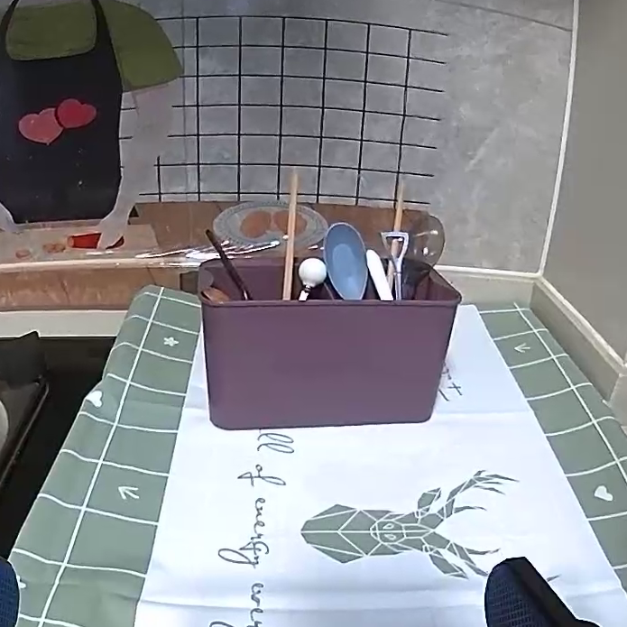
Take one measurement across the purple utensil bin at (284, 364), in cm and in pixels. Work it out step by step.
Physical size: about 17.9 cm
Edges: (203, 344), (449, 338)
Apparent size = sqrt((449 - 203)^2 + (344 - 338)^2) = 246 px
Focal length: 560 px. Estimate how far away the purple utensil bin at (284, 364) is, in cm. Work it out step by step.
Distance = focal length * physical size / apparent size = 560 * 17.9 / 246 = 40.7 cm
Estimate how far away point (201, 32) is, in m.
0.443
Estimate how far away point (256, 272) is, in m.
0.433
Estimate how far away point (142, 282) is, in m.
0.580
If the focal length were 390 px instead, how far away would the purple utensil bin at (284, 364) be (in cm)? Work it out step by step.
Distance = focal length * physical size / apparent size = 390 * 17.9 / 246 = 28.4 cm
